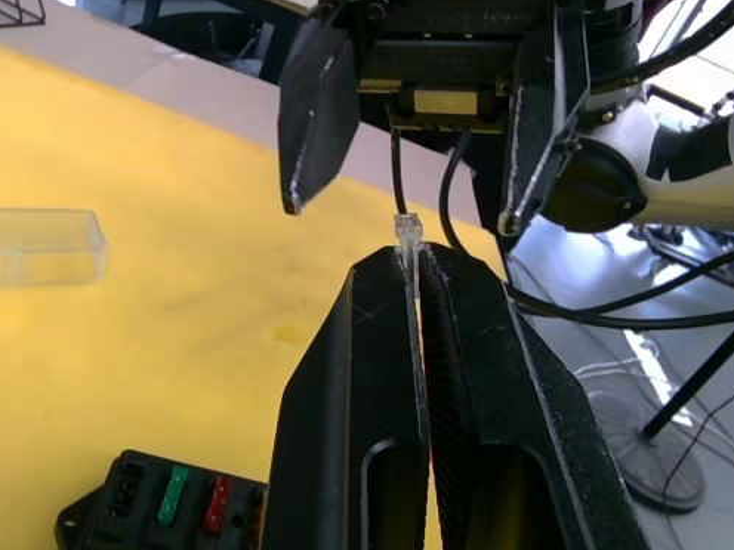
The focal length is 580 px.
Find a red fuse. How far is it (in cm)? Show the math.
Pixel: (213, 516)
Edges: (210, 535), (222, 476)
Size in the image = √((222 - 210)² + (535 - 476)²) = 60 px
Actual size ≈ 2.1 cm
Depth = focal length × actual size / size in the image = 580 × 2.1 / 60 = 20.3 cm
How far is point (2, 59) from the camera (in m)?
0.481
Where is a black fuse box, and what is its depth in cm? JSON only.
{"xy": [165, 516], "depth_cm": 18.8}
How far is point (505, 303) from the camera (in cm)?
7.5
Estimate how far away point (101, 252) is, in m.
0.318
